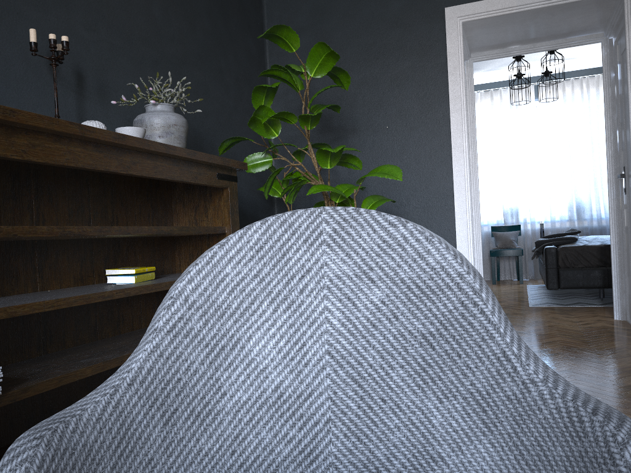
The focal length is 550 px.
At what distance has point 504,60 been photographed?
731 cm

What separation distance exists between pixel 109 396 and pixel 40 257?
5.43 feet

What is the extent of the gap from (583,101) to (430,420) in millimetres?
7938

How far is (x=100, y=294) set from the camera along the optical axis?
191cm

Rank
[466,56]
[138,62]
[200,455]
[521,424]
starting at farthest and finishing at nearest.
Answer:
1. [466,56]
2. [138,62]
3. [200,455]
4. [521,424]

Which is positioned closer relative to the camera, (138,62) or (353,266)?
(353,266)

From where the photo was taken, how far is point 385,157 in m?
3.92

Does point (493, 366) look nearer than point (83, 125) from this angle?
Yes

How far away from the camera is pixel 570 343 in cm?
351

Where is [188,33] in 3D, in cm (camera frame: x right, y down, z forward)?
(-75, -125, 321)

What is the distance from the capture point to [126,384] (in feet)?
2.24

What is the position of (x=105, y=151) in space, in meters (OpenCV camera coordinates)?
(-0.74, -0.33, 1.91)

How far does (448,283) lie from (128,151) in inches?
63.7

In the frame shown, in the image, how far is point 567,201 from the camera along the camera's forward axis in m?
7.66

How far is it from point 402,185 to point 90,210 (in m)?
2.22

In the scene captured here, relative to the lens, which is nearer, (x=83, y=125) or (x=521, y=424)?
(x=521, y=424)

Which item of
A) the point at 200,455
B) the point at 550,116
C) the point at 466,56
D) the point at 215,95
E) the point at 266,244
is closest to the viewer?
the point at 200,455

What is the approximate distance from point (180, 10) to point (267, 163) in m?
1.03

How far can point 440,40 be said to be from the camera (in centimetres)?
376

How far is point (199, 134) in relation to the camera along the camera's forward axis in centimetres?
328

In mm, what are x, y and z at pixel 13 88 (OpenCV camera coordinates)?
(-1146, -595, 2072)

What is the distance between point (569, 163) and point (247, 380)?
7.83m

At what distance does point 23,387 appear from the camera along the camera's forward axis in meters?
1.61
